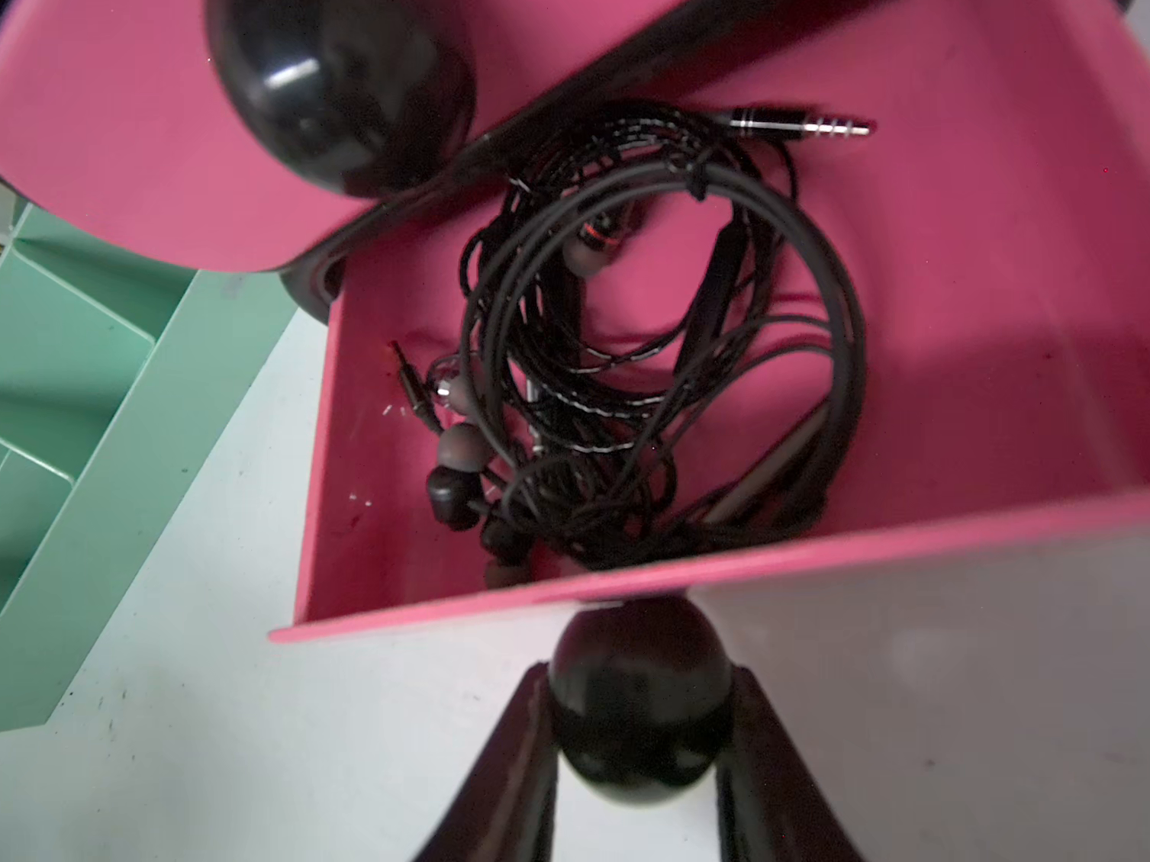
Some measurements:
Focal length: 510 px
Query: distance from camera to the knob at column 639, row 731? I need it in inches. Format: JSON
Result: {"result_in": 3.0}
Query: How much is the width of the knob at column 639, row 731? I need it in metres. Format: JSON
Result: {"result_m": 0.029}
